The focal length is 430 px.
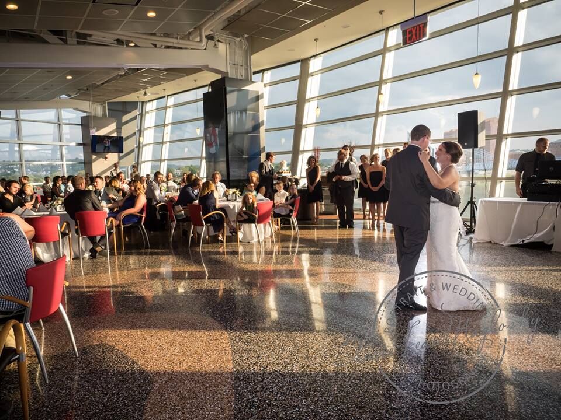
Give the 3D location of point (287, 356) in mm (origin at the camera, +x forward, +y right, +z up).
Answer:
(3035, 52, -1034)

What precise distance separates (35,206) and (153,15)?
4.37m

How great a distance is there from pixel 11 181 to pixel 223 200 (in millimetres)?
3790

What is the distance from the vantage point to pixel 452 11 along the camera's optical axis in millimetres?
10172

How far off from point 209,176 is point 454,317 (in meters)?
10.6

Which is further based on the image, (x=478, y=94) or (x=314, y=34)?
(x=314, y=34)

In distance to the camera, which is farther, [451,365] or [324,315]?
[324,315]

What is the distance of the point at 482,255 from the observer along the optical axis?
6195 millimetres

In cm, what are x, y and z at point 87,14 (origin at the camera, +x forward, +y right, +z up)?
(821, -369, 374)

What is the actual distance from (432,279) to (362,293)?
2.57 ft

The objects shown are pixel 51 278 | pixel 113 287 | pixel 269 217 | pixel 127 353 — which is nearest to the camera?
pixel 51 278

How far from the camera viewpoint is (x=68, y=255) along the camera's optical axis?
6840 millimetres

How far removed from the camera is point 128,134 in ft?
73.5

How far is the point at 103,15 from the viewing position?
832cm

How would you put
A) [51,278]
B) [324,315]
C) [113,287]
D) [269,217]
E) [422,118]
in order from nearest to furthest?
[51,278], [324,315], [113,287], [269,217], [422,118]

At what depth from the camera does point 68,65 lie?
10.7 metres

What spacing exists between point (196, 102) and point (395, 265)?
14.9m

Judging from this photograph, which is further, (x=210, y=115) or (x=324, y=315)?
(x=210, y=115)

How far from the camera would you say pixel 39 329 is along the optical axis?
3723 mm

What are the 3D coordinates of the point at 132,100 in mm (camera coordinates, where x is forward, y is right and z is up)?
(21469, -7374, 5475)

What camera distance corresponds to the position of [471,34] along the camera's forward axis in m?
9.84

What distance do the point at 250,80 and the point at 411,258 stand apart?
10.7 m

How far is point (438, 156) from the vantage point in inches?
156
